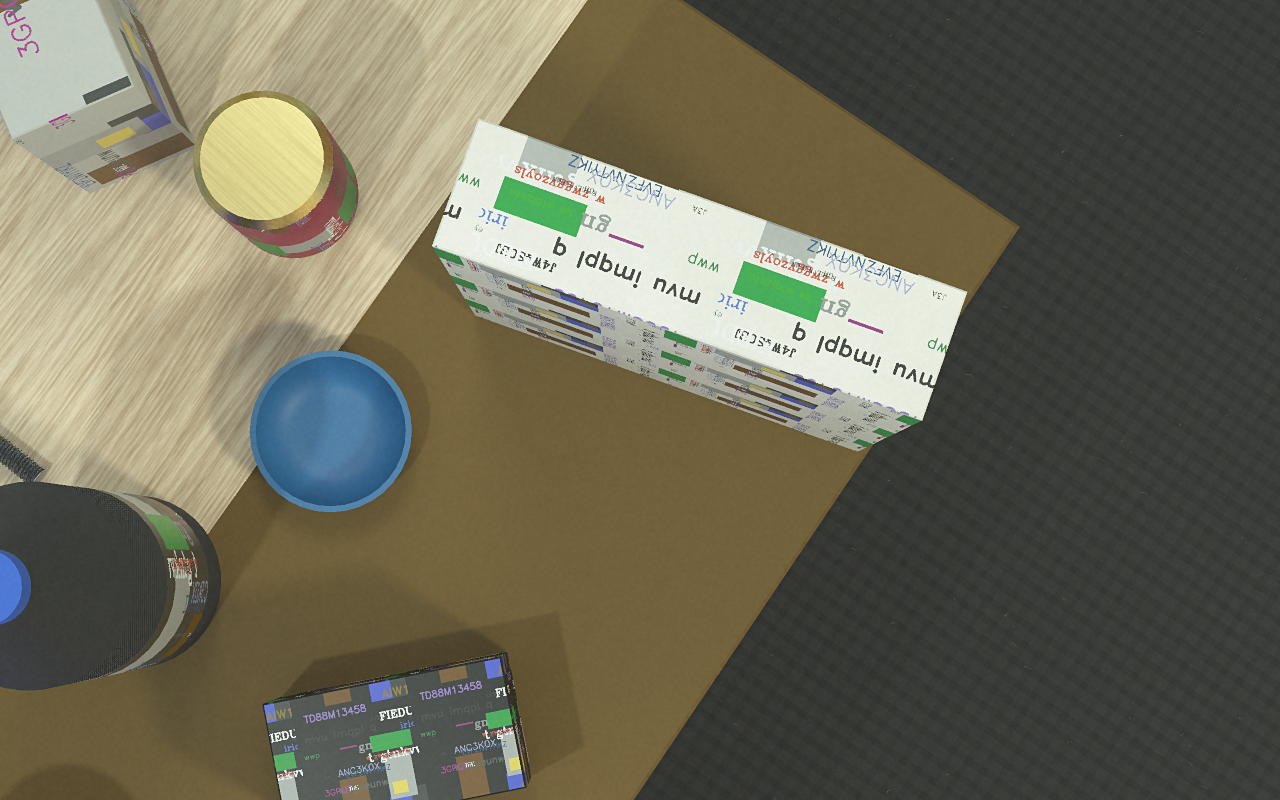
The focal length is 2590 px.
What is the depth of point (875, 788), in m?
1.963
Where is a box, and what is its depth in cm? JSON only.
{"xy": [693, 291], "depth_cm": 103.6}
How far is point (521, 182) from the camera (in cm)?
103.8
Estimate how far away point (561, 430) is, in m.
1.327
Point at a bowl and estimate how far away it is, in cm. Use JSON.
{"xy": [330, 431], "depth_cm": 132.1}
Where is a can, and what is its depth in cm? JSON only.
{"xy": [275, 174], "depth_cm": 121.1}
